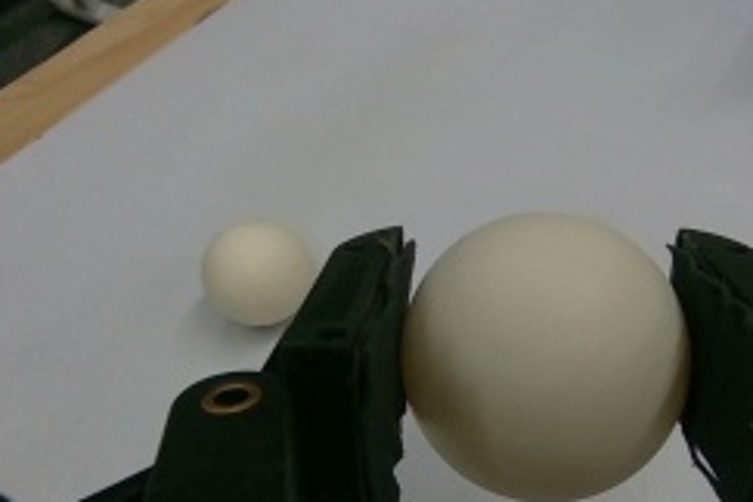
(1) Teleop here, how wide is the cream ball so I can set the jaws? Report lengths in millimetres. Return JSON.
Solution: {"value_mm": 33}
